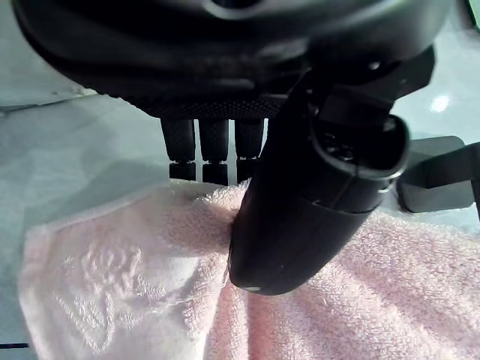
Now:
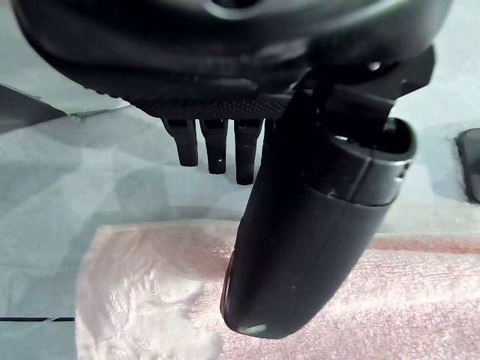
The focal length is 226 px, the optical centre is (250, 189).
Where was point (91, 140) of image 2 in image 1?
[13, 131]
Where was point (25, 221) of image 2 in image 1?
out of view
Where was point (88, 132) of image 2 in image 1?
[10, 122]
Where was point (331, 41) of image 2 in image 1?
on the gripper
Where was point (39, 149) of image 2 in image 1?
out of view
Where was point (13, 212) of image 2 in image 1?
out of view
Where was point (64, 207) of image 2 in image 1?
out of view
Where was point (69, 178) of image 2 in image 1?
out of view
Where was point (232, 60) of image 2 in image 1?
on the gripper
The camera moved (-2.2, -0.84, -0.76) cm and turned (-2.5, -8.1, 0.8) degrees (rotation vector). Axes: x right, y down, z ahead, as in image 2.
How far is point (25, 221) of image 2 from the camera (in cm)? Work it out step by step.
Same point in image 1: out of view, so can't triangulate
Depth ≈ 25.8 cm
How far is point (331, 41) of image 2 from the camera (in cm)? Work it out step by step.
Same point in image 1: it moves with the camera, so can't triangulate
Depth ≈ 4.2 cm
